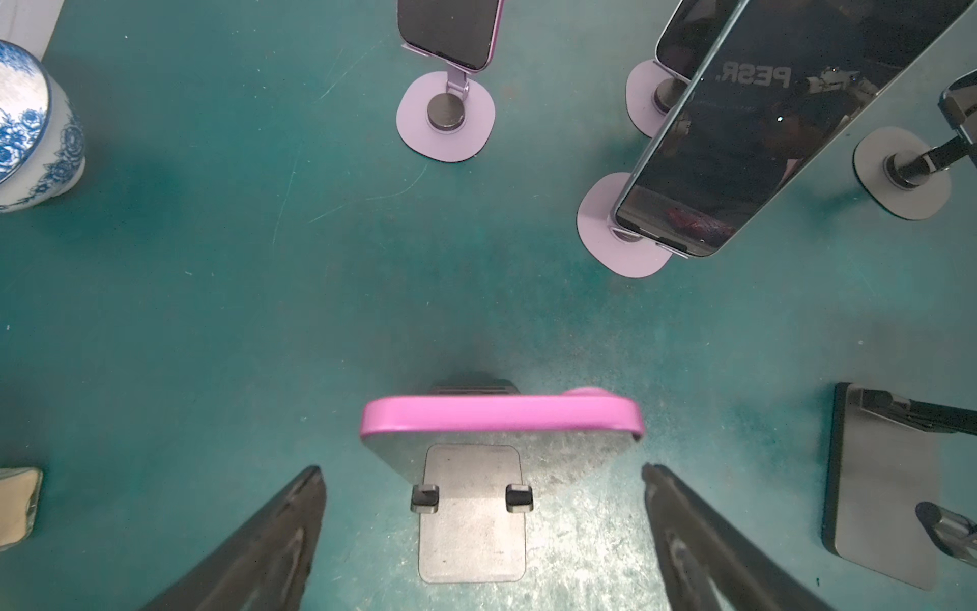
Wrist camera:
the phone located at (501, 417) up/down from approach axis (gripper frame) (centimetres): up 3.1
hand lateral shift for the phone located at (501, 417) (centimetres): right 0.4
